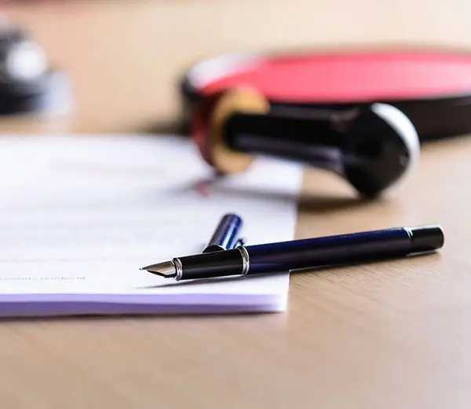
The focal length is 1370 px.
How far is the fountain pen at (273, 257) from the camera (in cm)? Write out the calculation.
Edges: (140, 269), (443, 233)
Physical size across the view ≈ 11.6 cm
Size in pixels = sqrt((443 - 140)^2 + (269 - 233)^2) = 305 px
Distance = focal length * physical size / size in pixels = 1370 * 11.6 / 305 = 52.1 cm
